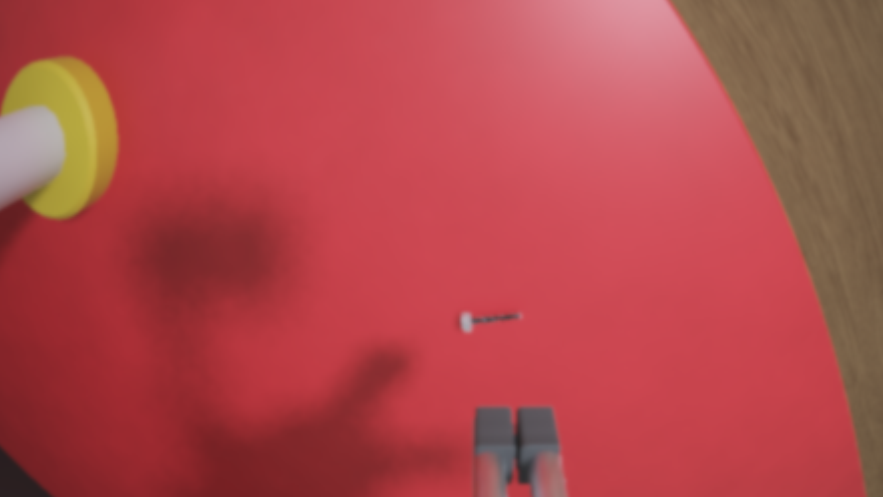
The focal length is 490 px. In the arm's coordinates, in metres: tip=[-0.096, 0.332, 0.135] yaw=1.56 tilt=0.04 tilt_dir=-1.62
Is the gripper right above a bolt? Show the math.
Bolt: pixel (484, 319)
Spot straight below the gripper: (506, 241)
Error right in the picture ≈ -0.010 m
Error up in the picture ≈ -0.038 m
Picture right, in the arm's axes = (cos(yaw), sin(yaw)) = (cos(1.56), sin(1.56)) = (0.011, 1.000)
Picture up, in the arm's axes = (-sin(yaw), cos(yaw)) = (-1.000, 0.011)
Move = error right × picture right + error up × picture up = -0.010 × (0.011, 1.000) + (-0.038) × (-1.000, 0.011) = (0.038, -0.010) m
Goal = tip + move = (-0.096, 0.332) + (0.038, -0.010) = (-0.058, 0.322) m
Distance to move = √(0.038² + (-0.010)²) = 0.039 m
Lined up (within 0.02 m)? 0.039 ≥ 0.02, so no
